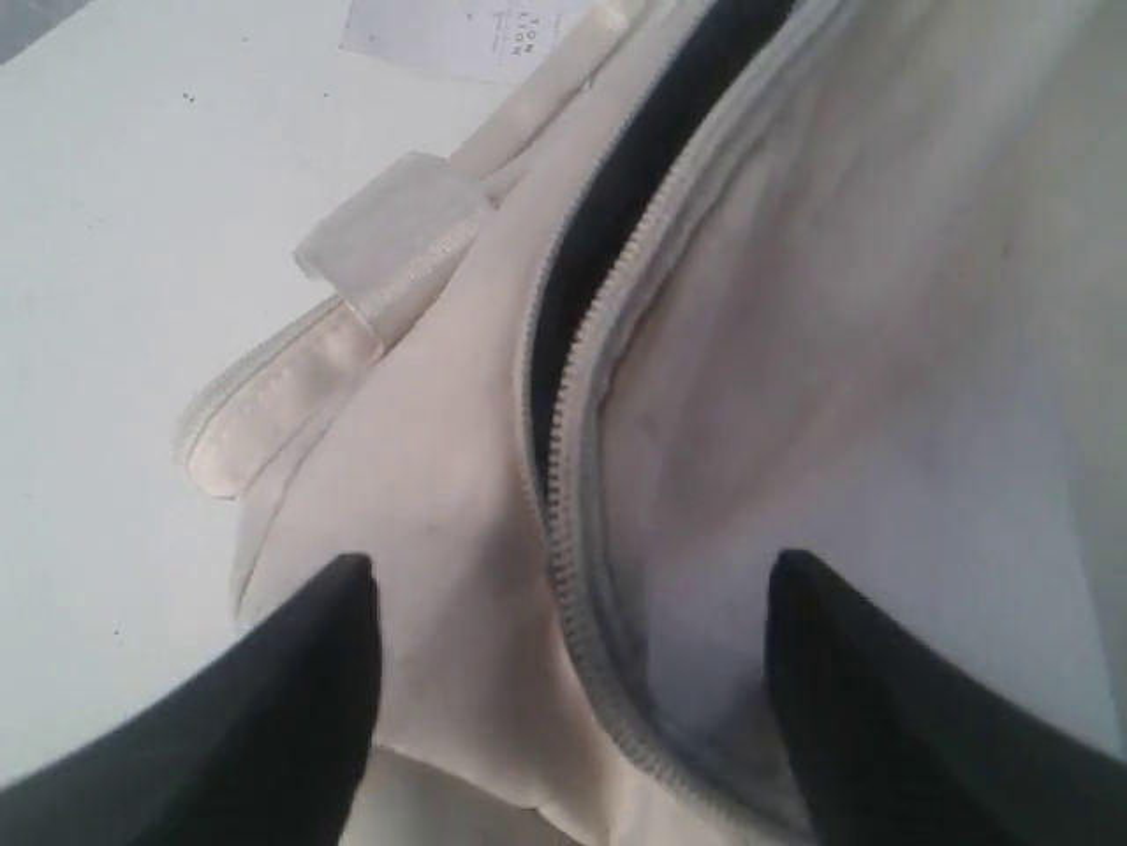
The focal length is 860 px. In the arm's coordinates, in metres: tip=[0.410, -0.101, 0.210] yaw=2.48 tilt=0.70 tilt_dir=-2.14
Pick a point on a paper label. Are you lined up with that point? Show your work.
Paper label: pixel (467, 39)
Going straight down, the gripper lands at: (608, 659)
Gap right in the image ≈ -0.060 m
Gap up in the image ≈ 0.270 m
Image right, in the arm's axes = (cos(yaw), sin(yaw)) = (cos(2.48), sin(2.48)) = (-0.789, 0.614)
Image up, in the arm's axes = (-sin(yaw), cos(yaw)) = (-0.614, -0.789)
Move = gap right × image right + gap up × image up = -0.060 × (-0.789, 0.614) + 0.270 × (-0.614, -0.789) = (-0.118, -0.250) m
Goal = tip + move = (0.410, -0.101) + (-0.118, -0.250) = (0.292, -0.351) m
Distance to move = √((-0.118)² + (-0.250)²) = 0.276 m
Lined up (within 0.02 m)? 0.276 ≥ 0.02, so no
